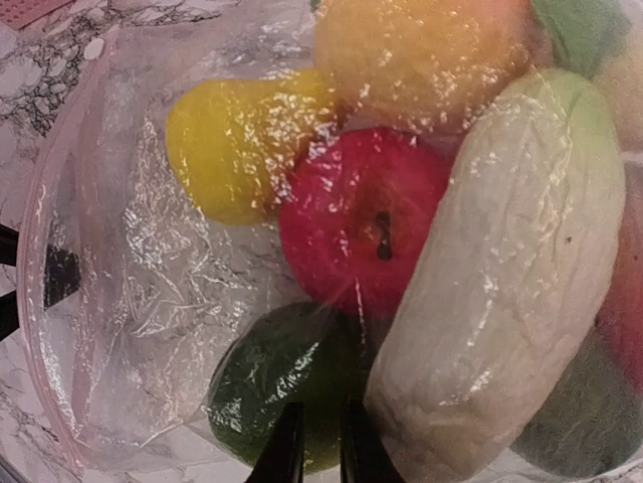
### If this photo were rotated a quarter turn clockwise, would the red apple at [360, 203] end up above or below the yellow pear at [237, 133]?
below

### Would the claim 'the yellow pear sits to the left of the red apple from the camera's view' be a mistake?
no

